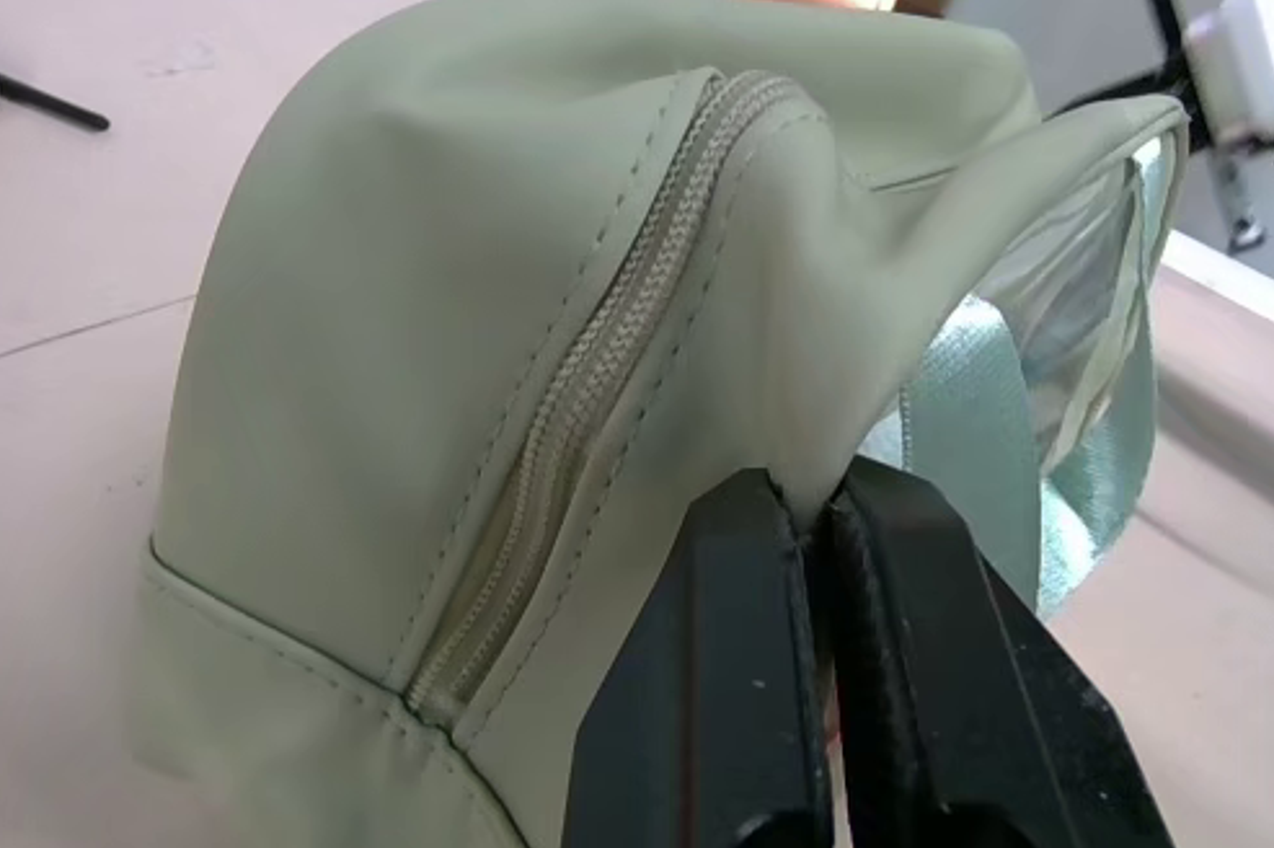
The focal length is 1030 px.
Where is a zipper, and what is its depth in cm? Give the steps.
Location: (500, 577)
Endpoints: (421, 711), (762, 72)
Span in the image = sqrt((762 - 421)**2 + (711 - 72)**2) = 724 px
True span ~ 9.2 cm
Distance from the camera = focal length * true span / span in the image = 1030 * 9.2 / 724 = 13.1 cm
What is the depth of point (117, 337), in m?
0.283
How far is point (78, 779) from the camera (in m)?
0.184
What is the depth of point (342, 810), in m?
0.154
